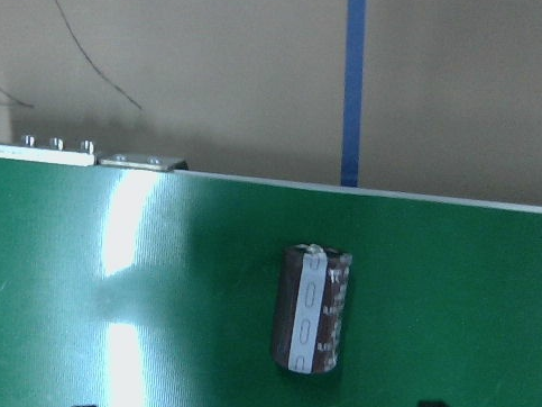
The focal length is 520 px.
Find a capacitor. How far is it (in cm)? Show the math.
Location: (315, 271)
Edge pixels: (300, 373), (319, 245)
Size in the image = √((319 − 300)² + (373 − 245)²) = 129 px
Actual size ≈ 5.9 cm
Depth = focal length × actual size ÷ size in the image = 520 × 5.9 ÷ 129 = 23.8 cm
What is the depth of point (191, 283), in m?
0.249
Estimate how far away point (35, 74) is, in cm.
30.6
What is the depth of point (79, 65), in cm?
30.4
